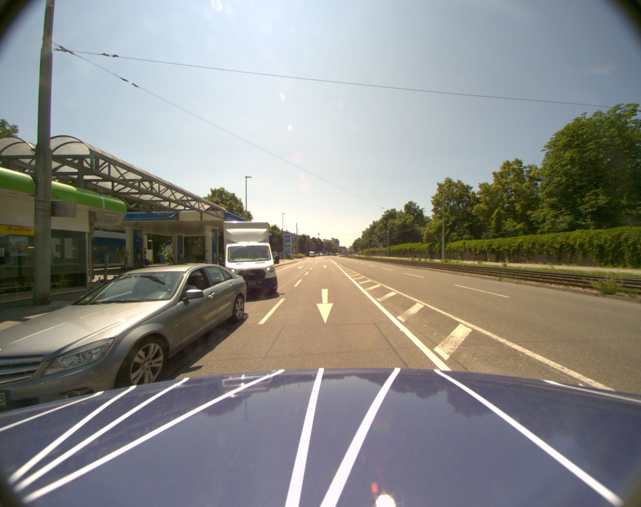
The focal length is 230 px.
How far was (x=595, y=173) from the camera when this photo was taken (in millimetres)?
19760

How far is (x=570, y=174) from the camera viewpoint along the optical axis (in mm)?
22030

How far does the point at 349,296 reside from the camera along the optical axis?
8625mm

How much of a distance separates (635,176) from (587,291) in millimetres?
21656

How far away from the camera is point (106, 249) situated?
2806 cm

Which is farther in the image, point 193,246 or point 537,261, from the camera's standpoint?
point 193,246

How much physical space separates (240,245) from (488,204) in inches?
1589

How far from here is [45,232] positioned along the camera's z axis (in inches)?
271

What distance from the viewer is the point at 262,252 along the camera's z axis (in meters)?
11.3

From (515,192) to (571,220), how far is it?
1497cm

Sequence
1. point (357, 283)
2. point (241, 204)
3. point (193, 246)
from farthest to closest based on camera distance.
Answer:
point (193, 246), point (241, 204), point (357, 283)

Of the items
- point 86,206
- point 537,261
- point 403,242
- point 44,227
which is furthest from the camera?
point 403,242

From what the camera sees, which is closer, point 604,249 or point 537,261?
point 604,249

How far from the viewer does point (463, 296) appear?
8241 millimetres

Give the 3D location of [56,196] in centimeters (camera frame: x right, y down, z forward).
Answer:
(-857, -193, 726)

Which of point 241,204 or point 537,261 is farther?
point 241,204

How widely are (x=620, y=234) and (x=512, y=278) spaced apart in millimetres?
9955

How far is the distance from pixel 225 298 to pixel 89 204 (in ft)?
26.1

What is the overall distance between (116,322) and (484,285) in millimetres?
13180

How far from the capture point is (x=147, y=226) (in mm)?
24066

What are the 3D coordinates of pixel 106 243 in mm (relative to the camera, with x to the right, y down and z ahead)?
(-26724, -1537, 28012)

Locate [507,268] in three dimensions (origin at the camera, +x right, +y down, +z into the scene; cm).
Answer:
(1607, 112, 1951)

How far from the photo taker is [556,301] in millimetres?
7387
